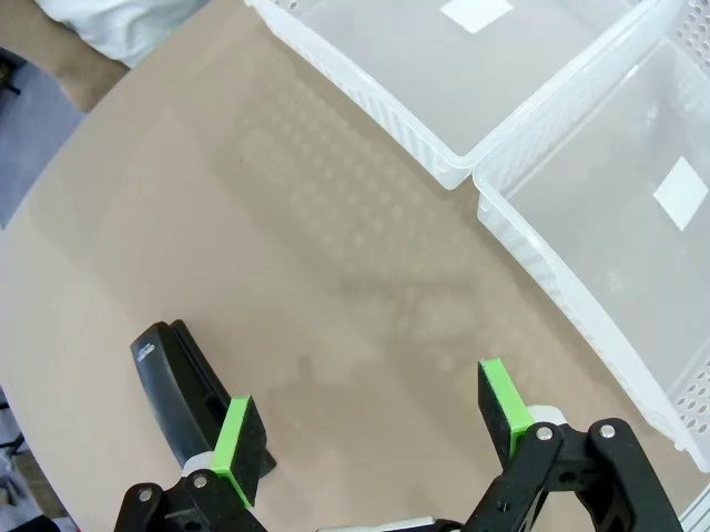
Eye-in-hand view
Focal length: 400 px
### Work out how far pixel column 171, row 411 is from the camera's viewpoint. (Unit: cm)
Roughly 20.8 cm

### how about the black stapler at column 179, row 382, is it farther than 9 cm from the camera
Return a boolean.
True

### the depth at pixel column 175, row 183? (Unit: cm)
Roughly 27.5 cm

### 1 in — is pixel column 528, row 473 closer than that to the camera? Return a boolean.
False

